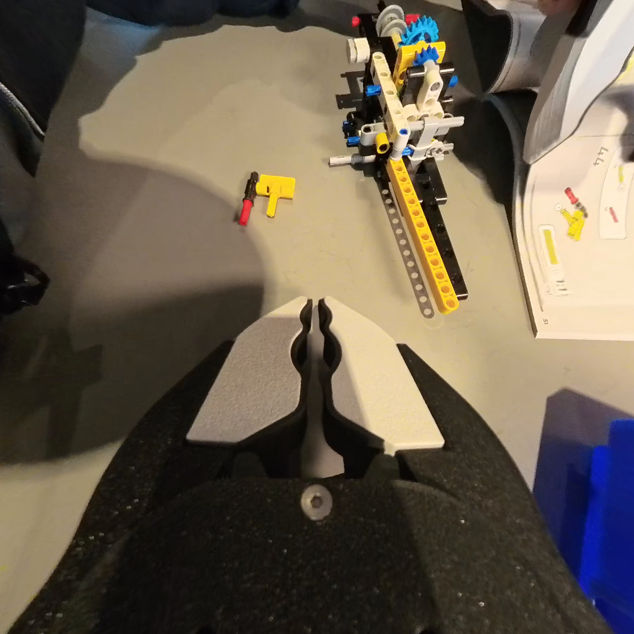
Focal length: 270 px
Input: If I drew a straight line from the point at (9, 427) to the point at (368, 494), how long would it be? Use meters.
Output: Approximately 0.189 meters.
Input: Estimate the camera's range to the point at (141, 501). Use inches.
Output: About 2.1 inches from the camera.
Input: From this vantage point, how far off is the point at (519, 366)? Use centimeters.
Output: About 15.0 centimeters.
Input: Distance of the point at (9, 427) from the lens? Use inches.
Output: Looks like 5.4 inches.
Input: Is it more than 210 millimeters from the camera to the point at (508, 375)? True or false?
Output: False.
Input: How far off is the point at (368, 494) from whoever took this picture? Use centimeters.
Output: Estimated at 5.1 centimeters.
